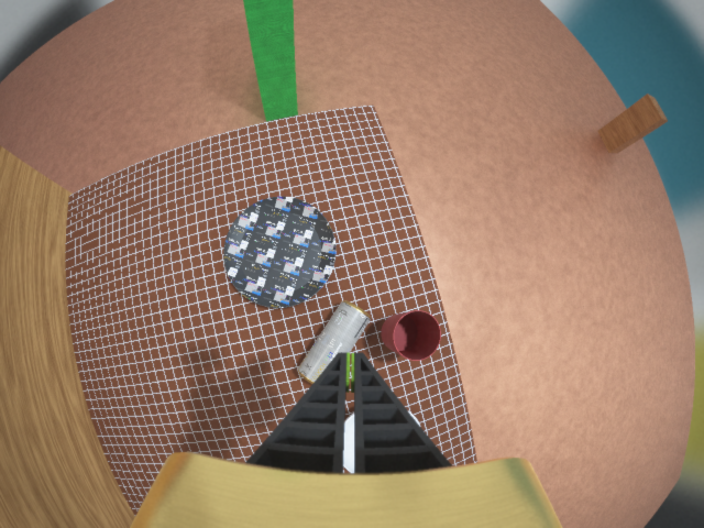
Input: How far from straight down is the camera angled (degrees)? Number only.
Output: 13
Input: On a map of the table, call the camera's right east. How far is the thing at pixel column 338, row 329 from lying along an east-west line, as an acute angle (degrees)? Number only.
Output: 57
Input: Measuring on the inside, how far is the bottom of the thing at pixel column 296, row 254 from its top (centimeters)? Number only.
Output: 1.3
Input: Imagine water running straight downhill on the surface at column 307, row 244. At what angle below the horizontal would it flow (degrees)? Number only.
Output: 0
